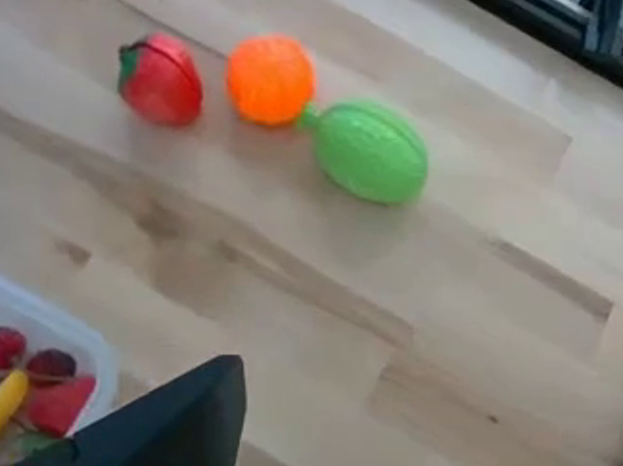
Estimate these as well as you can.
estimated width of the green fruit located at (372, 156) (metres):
0.06
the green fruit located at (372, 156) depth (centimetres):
35
